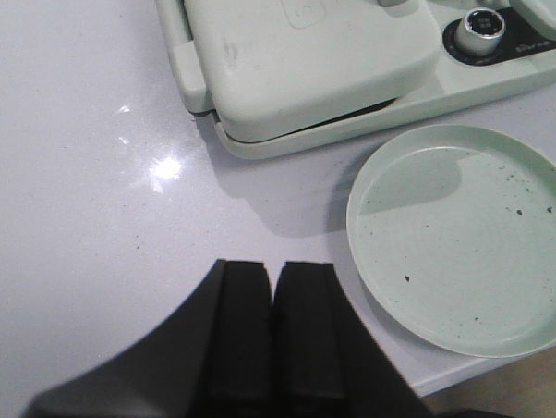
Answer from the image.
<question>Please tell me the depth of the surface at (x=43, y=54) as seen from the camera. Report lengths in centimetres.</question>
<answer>44.0 cm</answer>
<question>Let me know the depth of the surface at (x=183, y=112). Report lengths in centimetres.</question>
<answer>41.3 cm</answer>
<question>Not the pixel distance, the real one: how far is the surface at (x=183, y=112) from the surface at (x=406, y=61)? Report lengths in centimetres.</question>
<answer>20.6 cm</answer>
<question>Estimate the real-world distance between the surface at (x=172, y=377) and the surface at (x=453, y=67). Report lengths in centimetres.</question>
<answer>35.4 cm</answer>
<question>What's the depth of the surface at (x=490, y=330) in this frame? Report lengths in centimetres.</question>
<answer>33.5 cm</answer>
